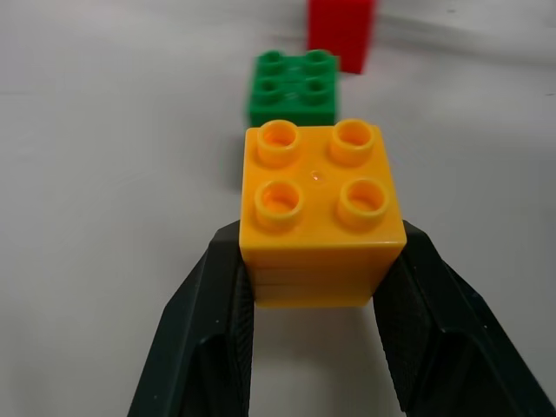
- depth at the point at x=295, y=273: 8 cm
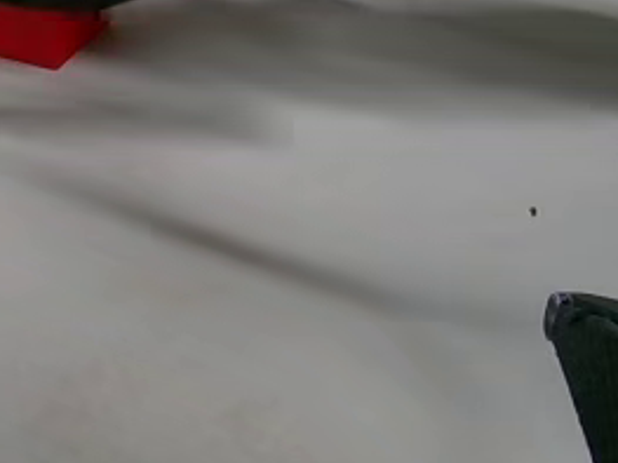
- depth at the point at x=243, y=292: 18 cm
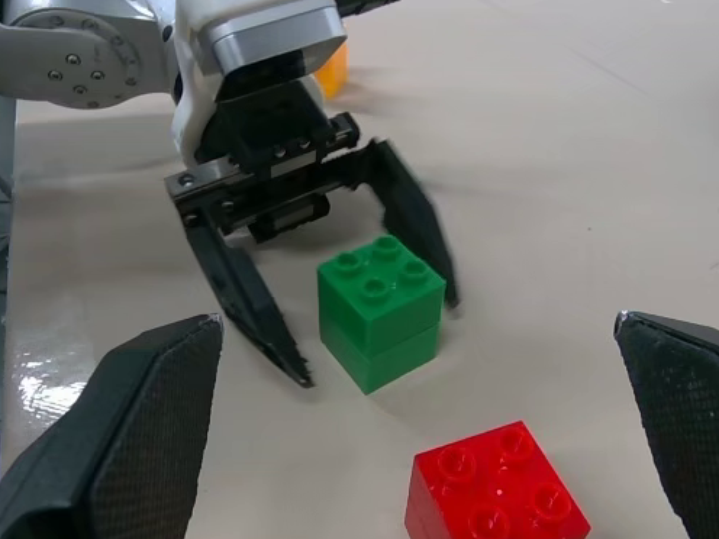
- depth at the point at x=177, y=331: 8 cm
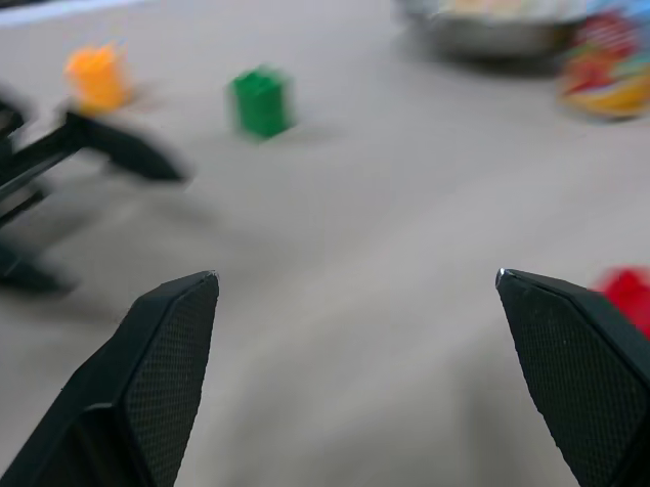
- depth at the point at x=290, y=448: 12 cm
